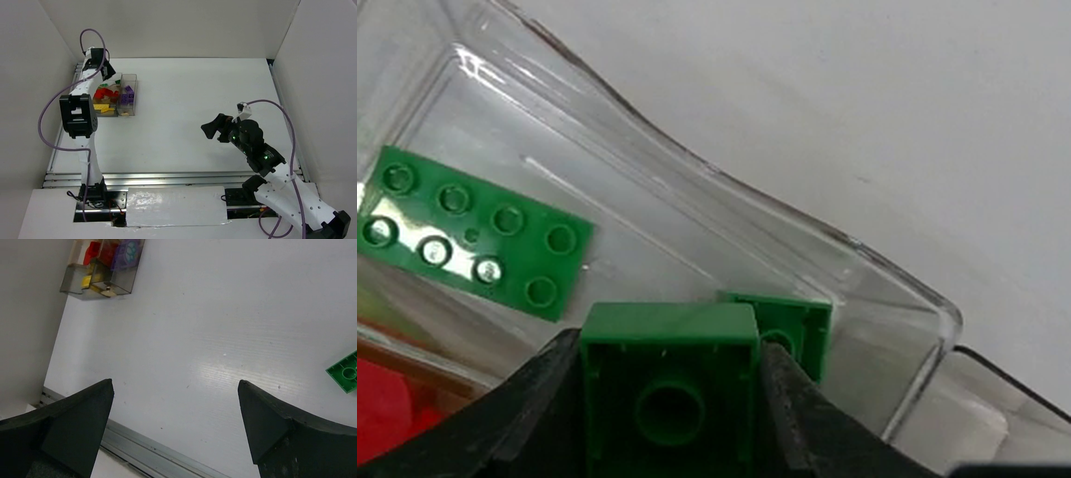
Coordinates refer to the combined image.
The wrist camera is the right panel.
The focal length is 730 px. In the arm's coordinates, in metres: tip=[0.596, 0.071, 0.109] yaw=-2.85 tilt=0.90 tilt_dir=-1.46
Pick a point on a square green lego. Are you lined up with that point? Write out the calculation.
Square green lego: pixel (669, 378)
Going straight down, the gripper lands at: (671, 353)
Gap right in the image ≈ -0.004 m
Gap up in the image ≈ -0.002 m
Image right, in the arm's axes = (cos(yaw), sin(yaw)) = (cos(-2.85), sin(-2.85)) = (-0.958, -0.287)
Image up, in the arm's axes = (-sin(yaw), cos(yaw)) = (0.287, -0.958)
Move = gap right · image right + gap up · image up = -0.004 · (-0.958, -0.287) + (-0.002) · (0.287, -0.958) = (0.003, 0.003) m
New position = tip + move = (0.596, 0.071) + (0.003, 0.003) = (0.599, 0.074) m
Length of the move = √(0.003² + 0.003²) = 0.004 m
Lined up (within 0.02 m)? 0.004 < 0.02, so yes
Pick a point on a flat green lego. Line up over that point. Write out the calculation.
Flat green lego: pixel (469, 230)
Going straight down, the gripper lands at: (671, 353)
Gap right in the image ≈ -0.046 m
Gap up in the image ≈ 0.028 m
Image right, in the arm's axes = (cos(yaw), sin(yaw)) = (cos(-2.85), sin(-2.85)) = (-0.958, -0.287)
Image up, in the arm's axes = (-sin(yaw), cos(yaw)) = (0.287, -0.958)
Move = gap right · image right + gap up · image up = -0.046 · (-0.958, -0.287) + 0.028 · (0.287, -0.958) = (0.052, -0.014) m
New position = tip + move = (0.596, 0.071) + (0.052, -0.014) = (0.648, 0.057) m
Length of the move = √(0.052² + (-0.014)²) = 0.054 m
Already lined up (within 0.02 m)? 0.054 ≥ 0.02, so no
